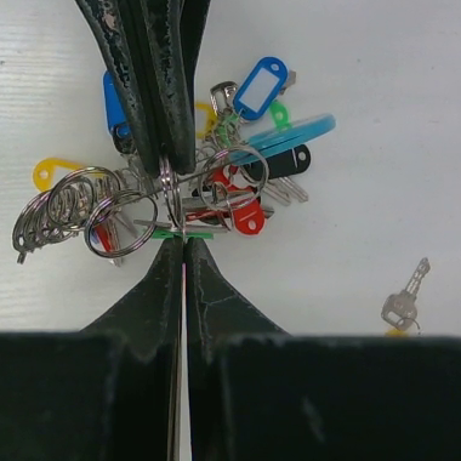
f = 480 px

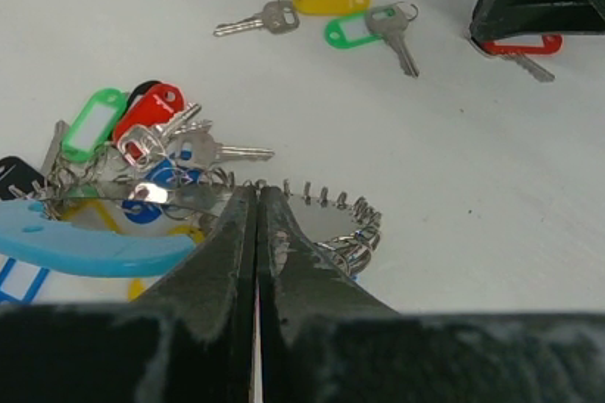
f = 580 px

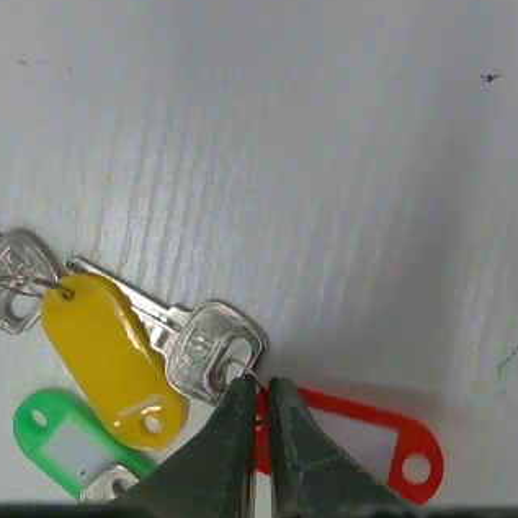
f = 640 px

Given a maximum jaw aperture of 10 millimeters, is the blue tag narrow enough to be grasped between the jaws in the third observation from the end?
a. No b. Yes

a.

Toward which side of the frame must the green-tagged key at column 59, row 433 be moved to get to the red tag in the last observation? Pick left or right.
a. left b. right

b.

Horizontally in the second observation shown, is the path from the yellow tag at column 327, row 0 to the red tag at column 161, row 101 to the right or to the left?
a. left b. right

a.

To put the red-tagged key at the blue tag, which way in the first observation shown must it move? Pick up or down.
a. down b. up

b.

